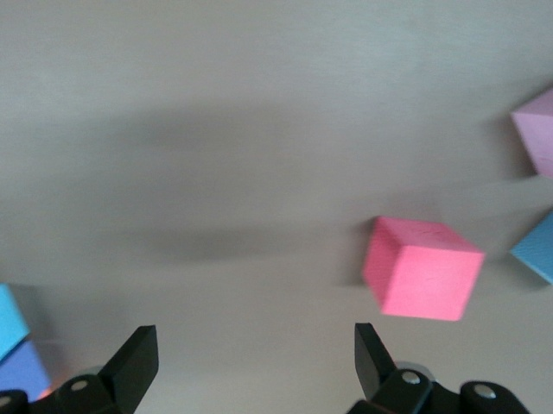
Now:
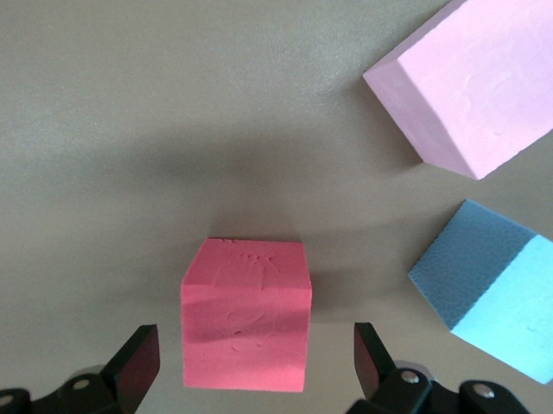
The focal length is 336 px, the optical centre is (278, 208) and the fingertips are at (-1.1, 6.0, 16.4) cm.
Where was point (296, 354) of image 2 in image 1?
[461, 295]
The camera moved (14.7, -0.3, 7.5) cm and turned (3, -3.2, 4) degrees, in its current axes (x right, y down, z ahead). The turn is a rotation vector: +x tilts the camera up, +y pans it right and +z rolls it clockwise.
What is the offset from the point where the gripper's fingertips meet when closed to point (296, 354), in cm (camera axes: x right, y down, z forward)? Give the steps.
Match in image 1: (461, 295)
Lens distortion: small
Corrected for the turn = (461, 295) rotated by (-3, 3.2, -4) degrees = (496, 303)
Parallax in x = 496 − 296 = 200 px
Pixels from centre = 496 − 278 = 218 px
Depth = (focal length × move right − pixels from centre × move ahead) ÷ parallax = (336 × 14.7 − 218 × 7.5) ÷ 200 = (4939.2 − 1635) ÷ 200 = 3304.2 ÷ 200 = 16.5 cm
Right of the camera = (x − centre x) × depth ÷ focal length = (296 − 278) × 16.5 ÷ 336 = 0.9 cm
Down from the camera = (y − centre y) × depth ÷ focal length = (354 − 208) × 16.5 ÷ 336 = 7.2 cm
From the fingertips = (right, down, depth) − fingertips = (0.9, 7.2, 16.5) − (-1.1, 6.0, 16.4) = (2.0, 1.2, 0.1) cm
Between the fingers? maybe
